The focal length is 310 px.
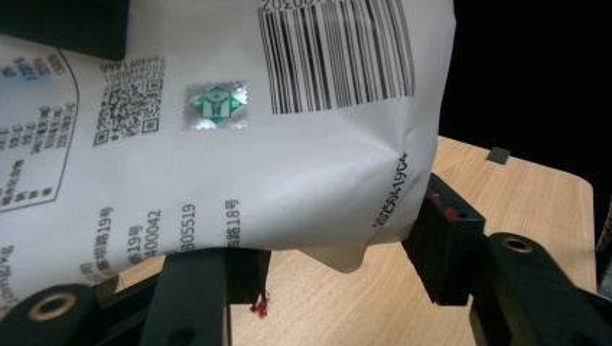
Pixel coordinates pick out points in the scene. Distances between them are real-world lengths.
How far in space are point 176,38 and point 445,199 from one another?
6.8 centimetres

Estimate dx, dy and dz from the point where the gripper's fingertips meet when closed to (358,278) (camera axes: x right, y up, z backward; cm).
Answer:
(2.6, -6.5, -10.1)

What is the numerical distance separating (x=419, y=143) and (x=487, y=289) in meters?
0.03

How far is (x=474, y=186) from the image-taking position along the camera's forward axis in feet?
1.04

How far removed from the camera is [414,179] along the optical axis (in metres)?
0.07

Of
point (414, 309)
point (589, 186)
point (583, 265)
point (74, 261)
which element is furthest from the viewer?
point (589, 186)

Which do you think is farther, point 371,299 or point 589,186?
point 589,186

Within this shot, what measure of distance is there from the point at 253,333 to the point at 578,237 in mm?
271

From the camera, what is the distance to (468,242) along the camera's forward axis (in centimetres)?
6.7

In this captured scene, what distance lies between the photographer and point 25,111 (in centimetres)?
6.1

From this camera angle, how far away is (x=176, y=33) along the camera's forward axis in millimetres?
62

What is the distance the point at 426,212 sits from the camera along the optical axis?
75 millimetres

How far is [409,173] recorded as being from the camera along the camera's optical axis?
0.208 ft

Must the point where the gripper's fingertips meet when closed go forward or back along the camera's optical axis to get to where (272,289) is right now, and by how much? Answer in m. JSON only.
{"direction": "forward", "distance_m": 0.091}

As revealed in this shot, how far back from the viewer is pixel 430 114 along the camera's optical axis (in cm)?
6.2

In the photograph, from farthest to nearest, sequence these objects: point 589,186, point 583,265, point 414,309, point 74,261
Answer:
1. point 589,186
2. point 583,265
3. point 414,309
4. point 74,261

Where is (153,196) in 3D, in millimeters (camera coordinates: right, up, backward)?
(-28, -4, -57)

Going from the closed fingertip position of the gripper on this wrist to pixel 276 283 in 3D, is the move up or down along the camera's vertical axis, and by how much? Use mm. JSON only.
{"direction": "down", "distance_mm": 66}

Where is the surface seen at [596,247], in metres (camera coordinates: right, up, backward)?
(0.234, -0.060, -0.251)

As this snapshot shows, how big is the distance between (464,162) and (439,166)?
3.4 centimetres

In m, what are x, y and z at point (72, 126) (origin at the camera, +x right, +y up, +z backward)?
(-0.046, 0.009, -0.061)

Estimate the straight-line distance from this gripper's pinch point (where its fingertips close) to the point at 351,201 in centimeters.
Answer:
5.2

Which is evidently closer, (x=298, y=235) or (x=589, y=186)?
(x=298, y=235)

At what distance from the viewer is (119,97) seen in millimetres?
61

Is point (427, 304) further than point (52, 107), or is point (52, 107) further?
point (427, 304)

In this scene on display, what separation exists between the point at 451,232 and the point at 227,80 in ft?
0.18
